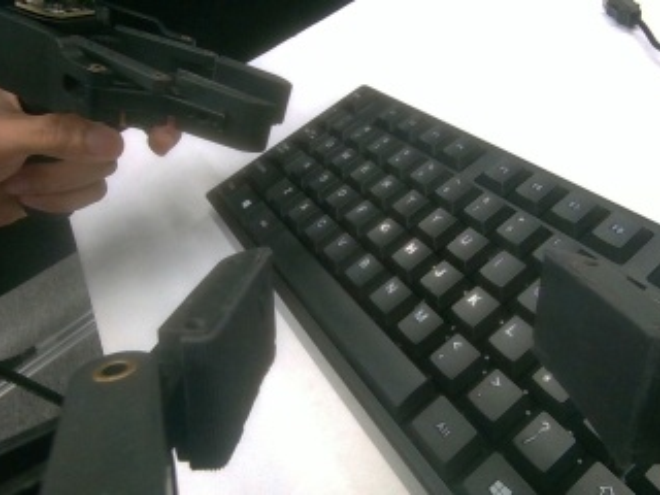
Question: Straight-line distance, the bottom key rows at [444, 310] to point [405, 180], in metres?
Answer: Roughly 0.079 m

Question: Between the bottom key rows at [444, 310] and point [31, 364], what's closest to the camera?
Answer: The bottom key rows at [444, 310]

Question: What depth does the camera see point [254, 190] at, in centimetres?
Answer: Roughly 26.4 cm

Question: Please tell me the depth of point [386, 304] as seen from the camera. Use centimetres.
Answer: Roughly 17.7 cm

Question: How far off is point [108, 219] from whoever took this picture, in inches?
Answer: Roughly 12.7 in

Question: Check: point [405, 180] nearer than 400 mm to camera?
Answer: Yep

